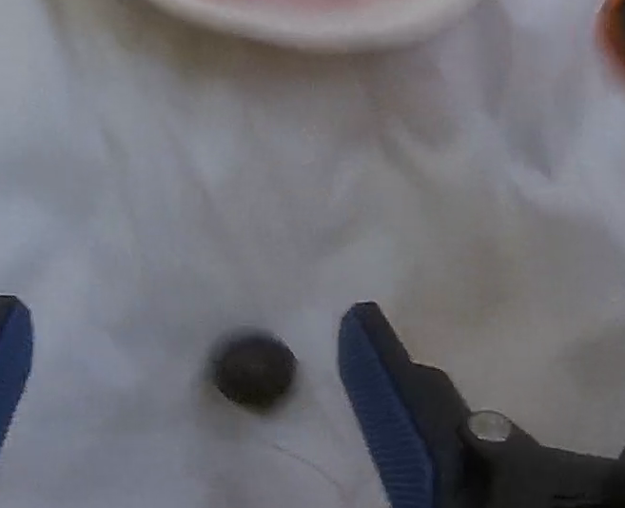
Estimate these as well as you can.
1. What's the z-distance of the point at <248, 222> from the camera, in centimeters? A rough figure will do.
Approximately 18 cm
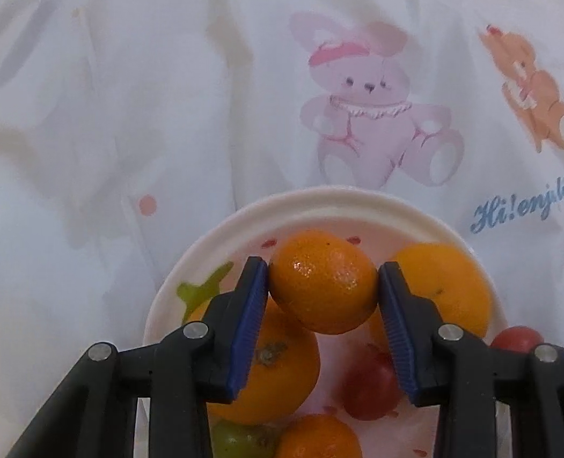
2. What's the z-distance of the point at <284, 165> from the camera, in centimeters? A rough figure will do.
Approximately 18 cm
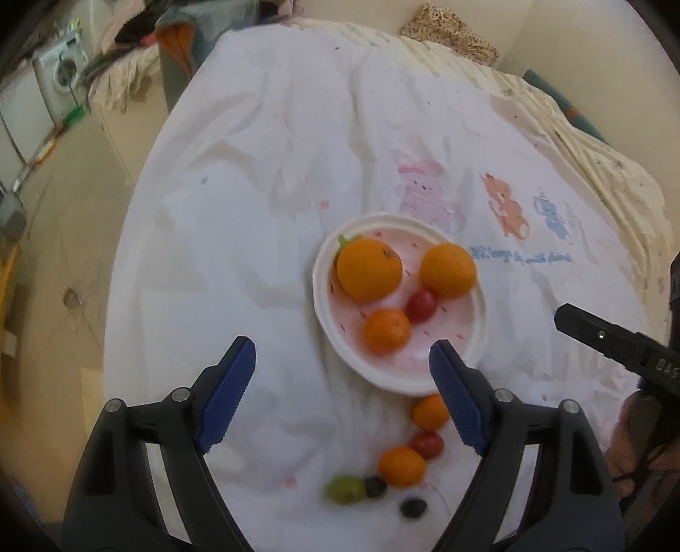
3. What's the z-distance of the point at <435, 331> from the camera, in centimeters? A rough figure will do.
Approximately 26 cm
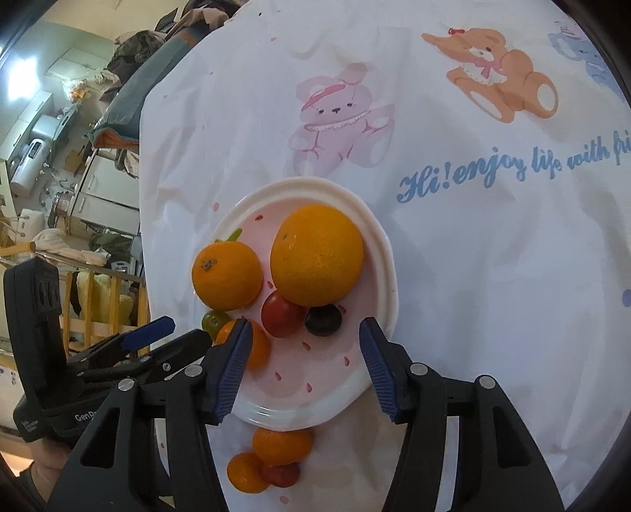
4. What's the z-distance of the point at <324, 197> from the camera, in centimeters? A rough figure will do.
Approximately 17 cm
